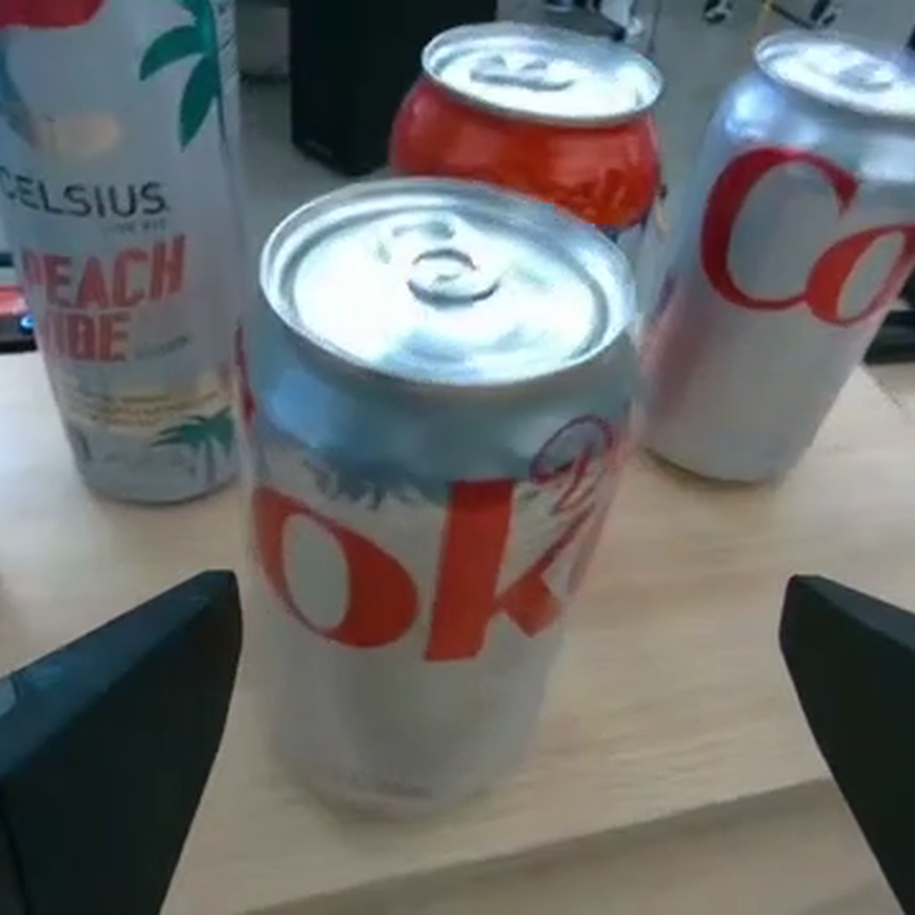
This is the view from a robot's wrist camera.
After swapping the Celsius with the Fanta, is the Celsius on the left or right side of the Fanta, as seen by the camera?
Right

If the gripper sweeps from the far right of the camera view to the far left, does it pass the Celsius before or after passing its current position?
After

